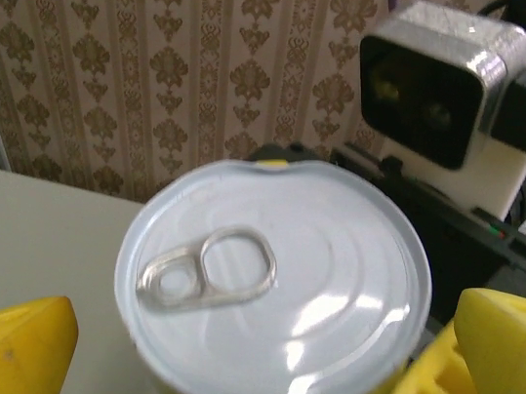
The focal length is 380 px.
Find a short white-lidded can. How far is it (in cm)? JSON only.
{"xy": [314, 338], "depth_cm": 8.1}
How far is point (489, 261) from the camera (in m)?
0.12
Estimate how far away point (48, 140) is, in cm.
78.1
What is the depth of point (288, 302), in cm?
8.7
